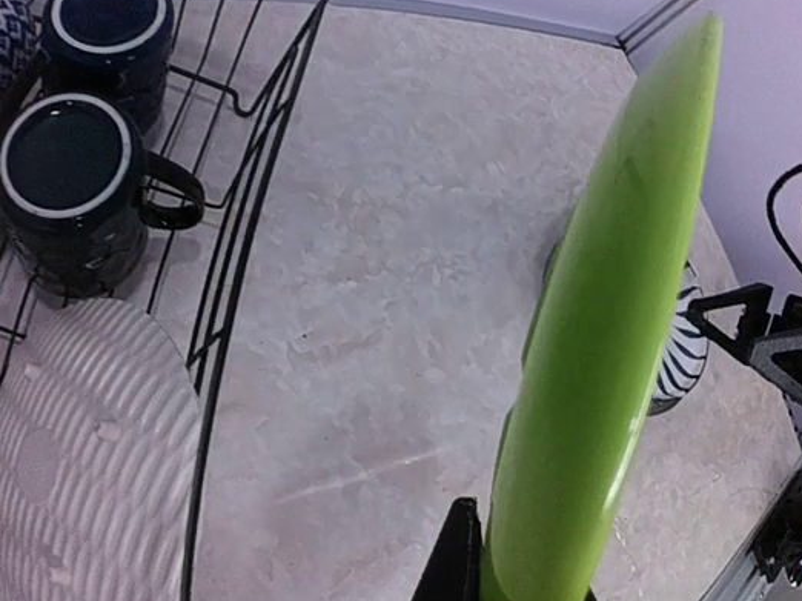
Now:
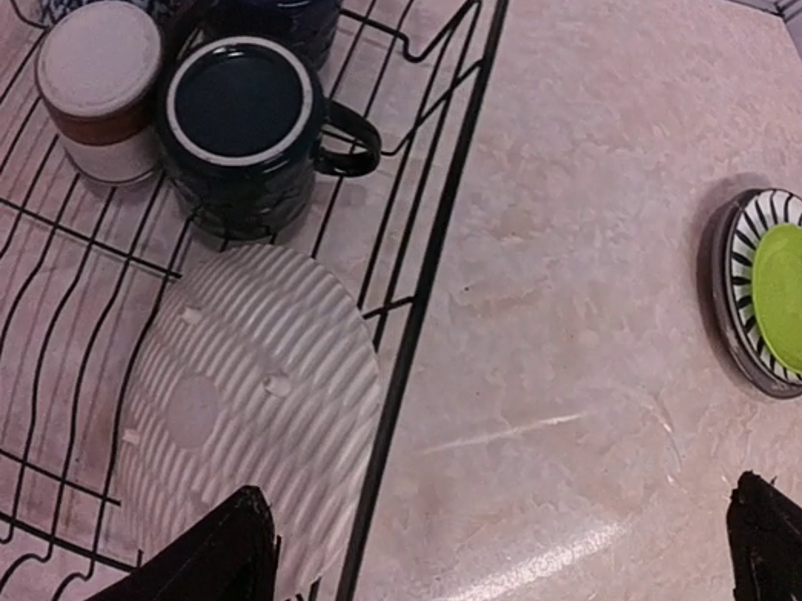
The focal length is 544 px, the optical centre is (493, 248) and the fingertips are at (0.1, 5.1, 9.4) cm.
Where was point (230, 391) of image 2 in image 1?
[68, 441]
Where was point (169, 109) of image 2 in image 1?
[2, 166]
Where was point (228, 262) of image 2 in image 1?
[65, 317]
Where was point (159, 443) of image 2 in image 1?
[11, 499]
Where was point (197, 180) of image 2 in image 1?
[30, 236]
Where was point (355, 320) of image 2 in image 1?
[177, 364]
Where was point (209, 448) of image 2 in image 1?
[54, 499]
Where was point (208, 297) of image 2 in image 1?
[47, 353]
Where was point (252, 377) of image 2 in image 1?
[86, 425]
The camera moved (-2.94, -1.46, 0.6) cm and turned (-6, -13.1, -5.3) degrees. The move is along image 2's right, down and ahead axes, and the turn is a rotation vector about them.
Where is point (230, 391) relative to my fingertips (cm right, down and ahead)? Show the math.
Match in image 1: (68, 441)
Lens distortion: too large to triangulate
Estimated depth ≈ 20.8 cm
Right of the camera ≈ -11.2 cm
Down from the camera ≈ 6.1 cm
From the fingertips = (right, down, depth) − fingertips = (-11.2, 6.1, 20.8) − (0.1, 5.1, 9.4) = (-11.3, 1.0, 11.4) cm
Between the fingers? no
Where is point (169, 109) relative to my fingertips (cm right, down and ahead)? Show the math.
Match in image 1: (2, 166)
Lens distortion: too large to triangulate
Estimated depth ≈ 20.6 cm
Right of the camera ≈ -14.3 cm
Down from the camera ≈ -6.1 cm
From the fingertips = (right, down, depth) − fingertips = (-14.3, -6.1, 20.6) − (0.1, 5.1, 9.4) = (-14.4, -11.2, 11.2) cm
Between the fingers? no
